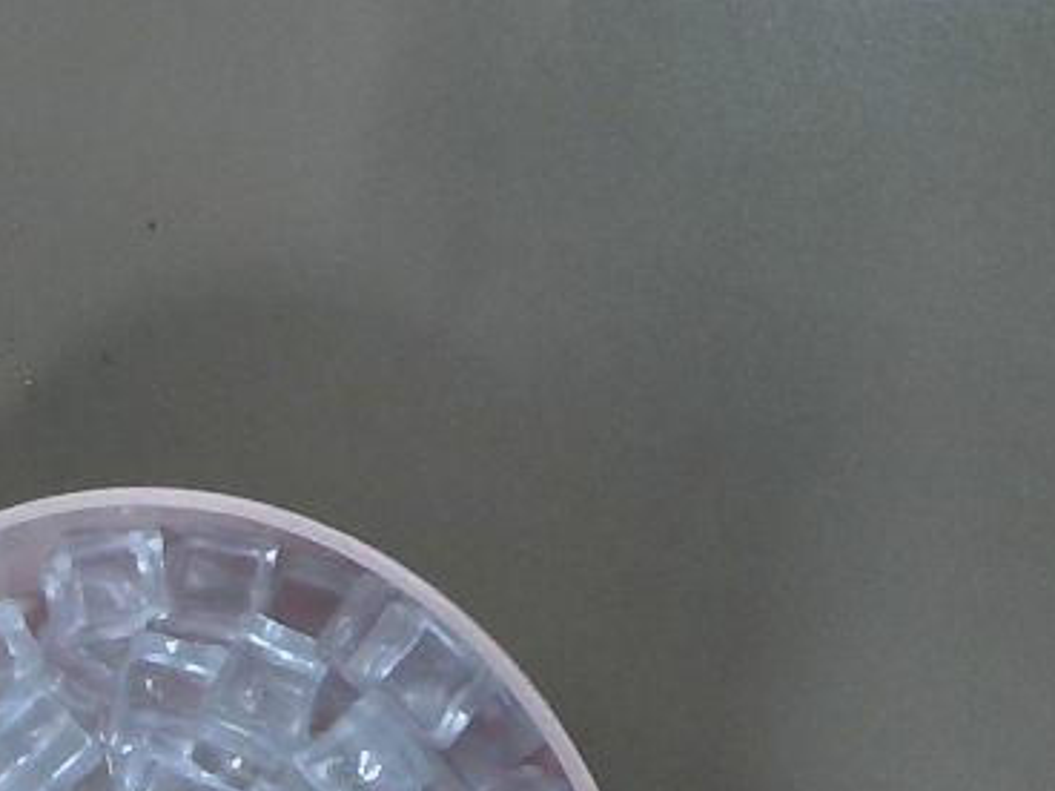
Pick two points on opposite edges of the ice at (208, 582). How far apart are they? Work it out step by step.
Real size: about 2.3 cm
Edges: (167, 580), (267, 587)
Size in the image = sqrt((267 - 167)^2 + (587 - 580)^2) = 100 px
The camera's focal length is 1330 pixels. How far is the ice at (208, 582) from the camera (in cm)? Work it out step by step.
Depth = focal length * real size / size in the image = 1330 * 2.3 / 100 = 30.6 cm
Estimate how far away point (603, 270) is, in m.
0.35
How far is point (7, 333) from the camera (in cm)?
37.8
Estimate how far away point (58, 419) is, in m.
0.37
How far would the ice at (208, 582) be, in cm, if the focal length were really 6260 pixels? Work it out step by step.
Depth = focal length * real size / size in the image = 6260 * 2.3 / 100 = 144.0 cm
